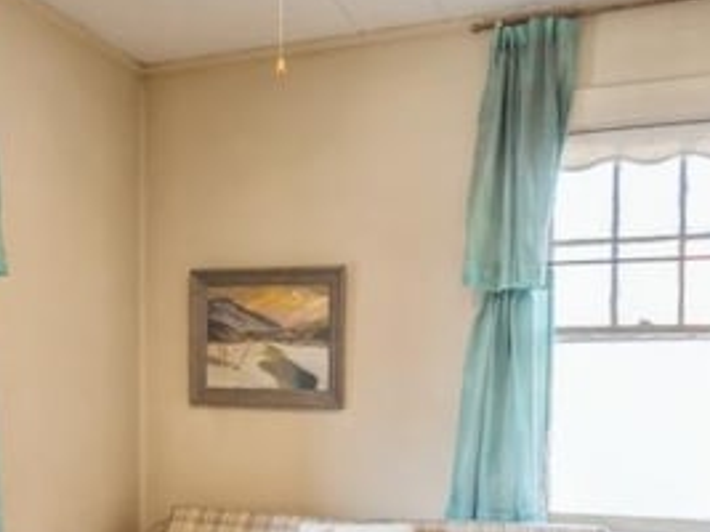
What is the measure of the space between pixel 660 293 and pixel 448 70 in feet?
3.98

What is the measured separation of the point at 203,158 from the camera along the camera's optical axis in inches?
162

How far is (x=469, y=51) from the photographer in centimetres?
381

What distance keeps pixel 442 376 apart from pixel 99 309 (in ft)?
4.83

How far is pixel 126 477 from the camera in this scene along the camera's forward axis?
12.8 feet

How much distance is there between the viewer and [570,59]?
366cm

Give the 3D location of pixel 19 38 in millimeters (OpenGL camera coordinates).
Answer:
(-1254, 843, -3353)

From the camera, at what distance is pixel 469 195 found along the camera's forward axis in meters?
3.75

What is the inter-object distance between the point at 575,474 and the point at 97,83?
2.55 m

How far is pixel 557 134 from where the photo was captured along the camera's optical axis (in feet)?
11.9

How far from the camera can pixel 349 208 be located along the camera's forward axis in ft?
12.8

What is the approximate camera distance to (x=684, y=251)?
11.8 feet

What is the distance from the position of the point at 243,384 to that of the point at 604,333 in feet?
4.94

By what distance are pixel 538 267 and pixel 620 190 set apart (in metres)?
0.47

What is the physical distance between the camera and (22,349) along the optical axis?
324 cm

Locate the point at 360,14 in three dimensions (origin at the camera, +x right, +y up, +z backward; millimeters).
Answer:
(5, 970, -3684)

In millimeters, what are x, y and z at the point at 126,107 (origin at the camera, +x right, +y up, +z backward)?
(-1042, 709, -4092)

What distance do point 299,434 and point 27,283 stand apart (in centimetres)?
132
